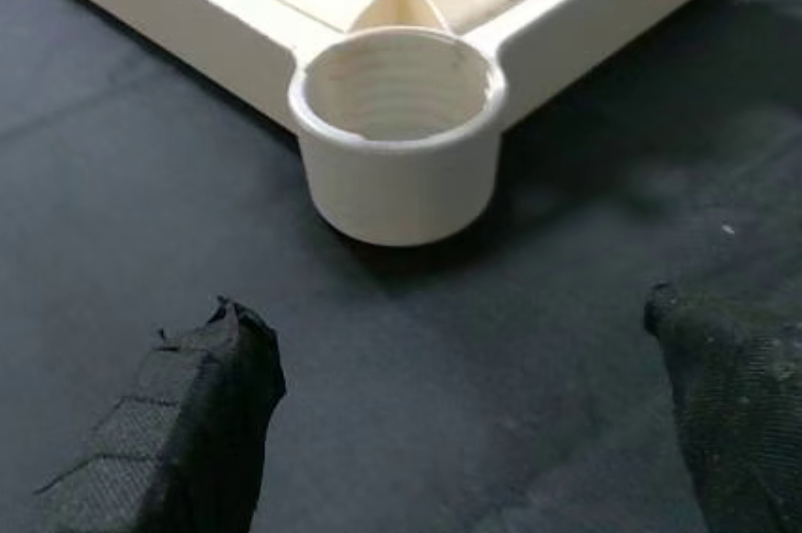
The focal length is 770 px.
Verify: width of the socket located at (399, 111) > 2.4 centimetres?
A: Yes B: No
A
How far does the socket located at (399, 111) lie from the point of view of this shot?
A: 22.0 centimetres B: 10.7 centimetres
A
